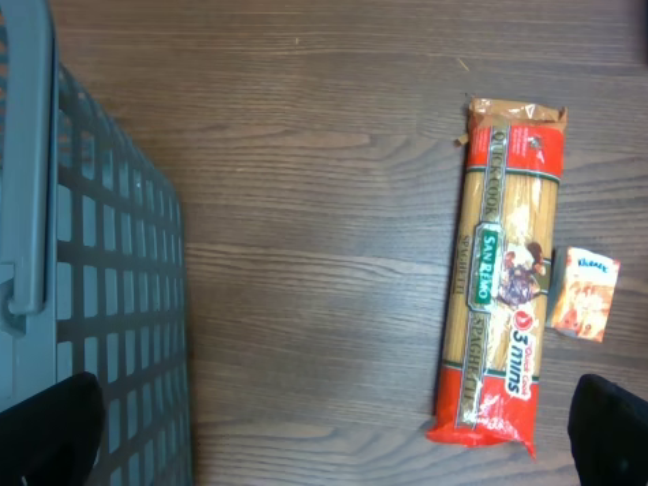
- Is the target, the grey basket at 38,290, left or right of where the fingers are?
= left
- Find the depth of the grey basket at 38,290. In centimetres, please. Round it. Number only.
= 17
